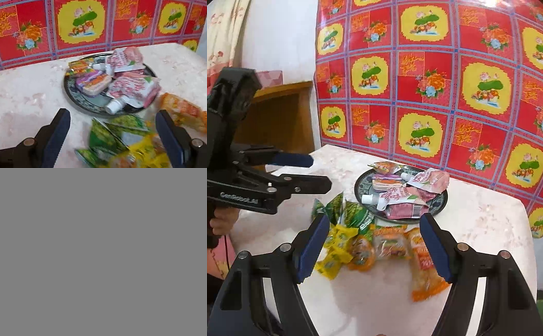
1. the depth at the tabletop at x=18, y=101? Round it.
25 cm.
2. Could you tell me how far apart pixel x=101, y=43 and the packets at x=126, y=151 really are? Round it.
30 cm.
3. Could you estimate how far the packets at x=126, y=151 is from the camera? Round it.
17 cm.
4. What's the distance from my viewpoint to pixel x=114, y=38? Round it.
40 cm.
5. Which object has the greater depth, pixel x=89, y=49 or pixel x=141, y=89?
Pixel x=89, y=49.
